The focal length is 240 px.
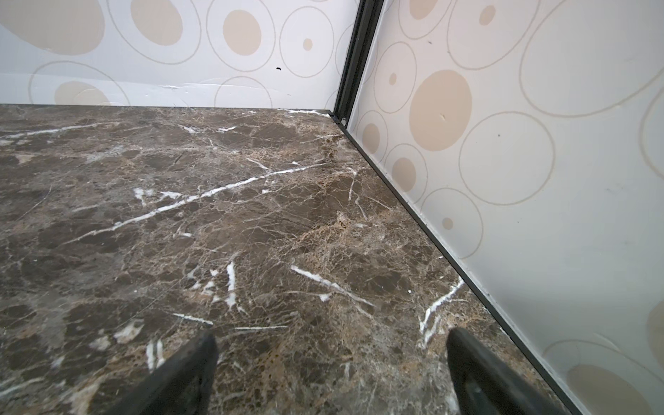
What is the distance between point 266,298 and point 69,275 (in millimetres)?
148

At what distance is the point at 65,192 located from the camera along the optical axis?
22.4 cm

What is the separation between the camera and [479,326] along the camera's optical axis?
0.765 ft

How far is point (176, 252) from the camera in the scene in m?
0.211

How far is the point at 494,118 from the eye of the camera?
0.928 feet

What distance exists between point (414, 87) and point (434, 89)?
0.126 ft

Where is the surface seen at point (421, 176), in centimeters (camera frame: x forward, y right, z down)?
(38.6, 14.6, -4.8)

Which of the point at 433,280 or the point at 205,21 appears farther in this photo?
the point at 205,21

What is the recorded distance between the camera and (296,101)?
48.3 centimetres

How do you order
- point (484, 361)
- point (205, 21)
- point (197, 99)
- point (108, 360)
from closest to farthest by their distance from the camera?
point (484, 361), point (108, 360), point (205, 21), point (197, 99)

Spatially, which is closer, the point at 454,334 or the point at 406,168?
the point at 454,334

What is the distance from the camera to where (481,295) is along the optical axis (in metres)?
0.299

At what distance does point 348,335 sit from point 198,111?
0.368 m

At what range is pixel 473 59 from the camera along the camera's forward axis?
0.292m

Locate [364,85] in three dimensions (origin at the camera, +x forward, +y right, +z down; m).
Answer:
(0.475, 0.065, -0.229)

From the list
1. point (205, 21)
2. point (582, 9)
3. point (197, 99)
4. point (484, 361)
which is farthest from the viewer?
point (197, 99)

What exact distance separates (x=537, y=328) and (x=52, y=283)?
0.462 meters

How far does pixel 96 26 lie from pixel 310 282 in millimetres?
409

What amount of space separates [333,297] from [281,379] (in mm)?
72

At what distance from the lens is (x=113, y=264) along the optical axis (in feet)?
0.631

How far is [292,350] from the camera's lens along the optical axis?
0.596ft

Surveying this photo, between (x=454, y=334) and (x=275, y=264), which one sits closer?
(x=454, y=334)

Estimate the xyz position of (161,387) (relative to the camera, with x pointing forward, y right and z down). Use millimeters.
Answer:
(68, -49, 49)
